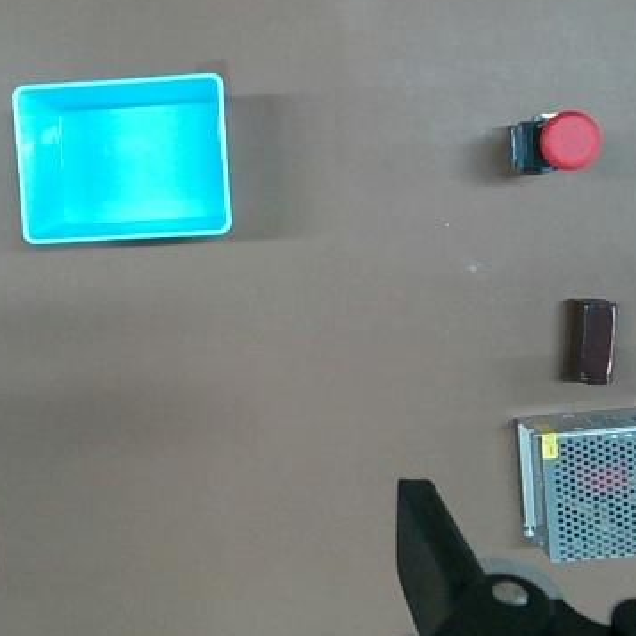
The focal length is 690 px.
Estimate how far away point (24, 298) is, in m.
0.55
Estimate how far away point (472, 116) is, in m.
0.53
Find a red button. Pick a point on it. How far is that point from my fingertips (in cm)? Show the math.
Where the fingertips would meet: pixel (197, 498), depth ≈ 16.4 cm
Red button: pixel (569, 136), depth ≈ 45.2 cm
Ahead = object depth − fingertip depth = 45.2 − 16.4 = 28.8 cm
Right of the fingertips ≈ 22.6 cm
Down from the fingertips ≈ -12.9 cm
Straight-line distance = √(ahead² + right² + down²) = √(28.8² + 22.6² + (-12.9)²) = 38.8 cm
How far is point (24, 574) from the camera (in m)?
0.57
